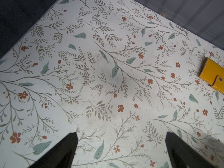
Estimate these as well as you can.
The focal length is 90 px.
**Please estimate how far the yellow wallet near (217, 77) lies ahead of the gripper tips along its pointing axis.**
189 mm

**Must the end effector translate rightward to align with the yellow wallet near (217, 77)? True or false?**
True

